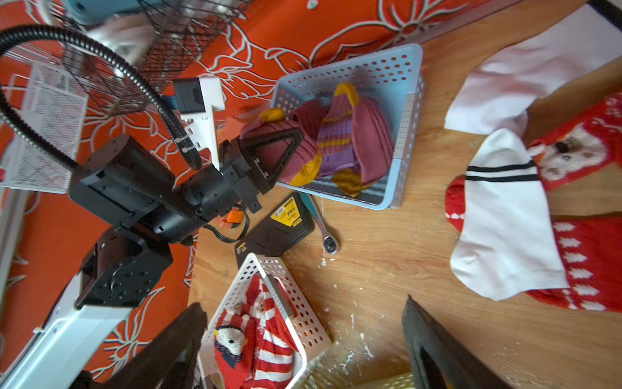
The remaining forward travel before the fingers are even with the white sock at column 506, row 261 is 0.123 metres.
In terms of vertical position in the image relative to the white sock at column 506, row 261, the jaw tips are further down.
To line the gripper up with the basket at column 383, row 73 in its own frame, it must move 0.087 metres up.
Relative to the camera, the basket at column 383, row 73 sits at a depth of 0.352 metres.
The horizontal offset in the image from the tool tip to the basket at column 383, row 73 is 0.125 metres right.
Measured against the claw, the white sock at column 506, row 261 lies right.
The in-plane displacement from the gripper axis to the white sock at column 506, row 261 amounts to 0.224 metres right and 0.087 metres down.
